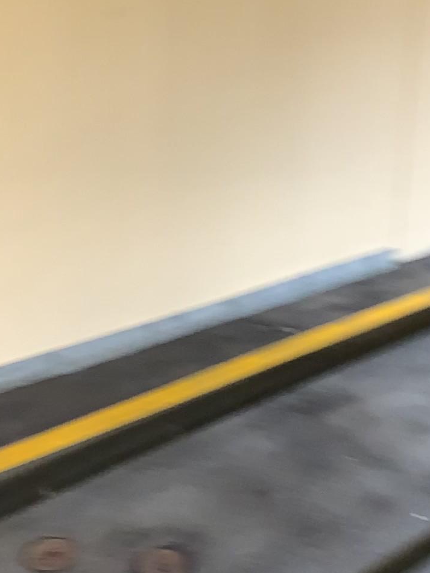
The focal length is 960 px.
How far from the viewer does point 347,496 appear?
13.7 ft

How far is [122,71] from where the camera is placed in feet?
15.6

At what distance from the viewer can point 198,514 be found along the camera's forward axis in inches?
159

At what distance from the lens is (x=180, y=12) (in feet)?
15.8

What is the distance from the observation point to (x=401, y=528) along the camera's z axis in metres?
3.94

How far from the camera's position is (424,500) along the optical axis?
412 centimetres

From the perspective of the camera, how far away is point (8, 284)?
15.8 feet

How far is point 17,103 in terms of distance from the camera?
4.54m
